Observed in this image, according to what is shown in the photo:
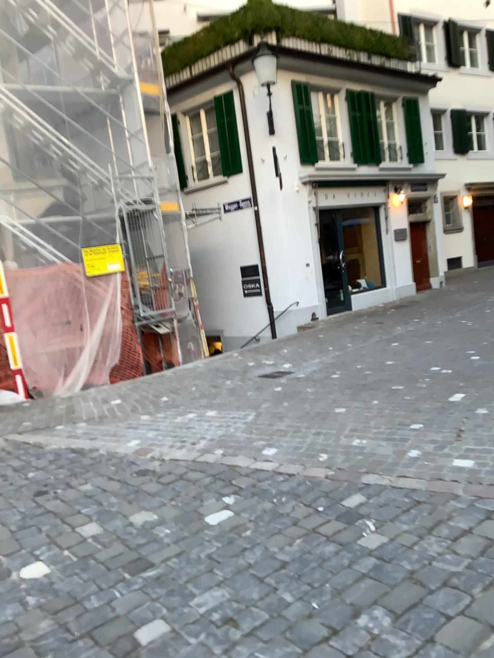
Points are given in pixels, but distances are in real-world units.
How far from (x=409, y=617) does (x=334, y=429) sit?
2433 millimetres

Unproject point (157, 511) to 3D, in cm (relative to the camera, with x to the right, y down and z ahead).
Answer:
(-55, 117, 335)

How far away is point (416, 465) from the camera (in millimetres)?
3490

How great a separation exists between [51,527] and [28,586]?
2.21 feet

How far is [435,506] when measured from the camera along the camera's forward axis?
115 inches

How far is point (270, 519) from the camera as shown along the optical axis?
3.04 metres

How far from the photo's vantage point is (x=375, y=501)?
3.09m

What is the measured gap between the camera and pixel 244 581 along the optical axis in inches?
96.6

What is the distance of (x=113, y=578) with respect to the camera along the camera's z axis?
2.63 meters

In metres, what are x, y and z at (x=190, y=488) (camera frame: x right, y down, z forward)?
(-0.37, 1.12, 3.65)

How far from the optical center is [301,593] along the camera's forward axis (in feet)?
7.53

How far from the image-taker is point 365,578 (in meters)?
2.35

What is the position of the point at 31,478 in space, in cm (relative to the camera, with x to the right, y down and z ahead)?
(-167, 122, 422)

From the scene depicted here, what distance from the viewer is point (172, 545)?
290 cm

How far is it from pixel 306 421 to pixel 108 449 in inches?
69.0
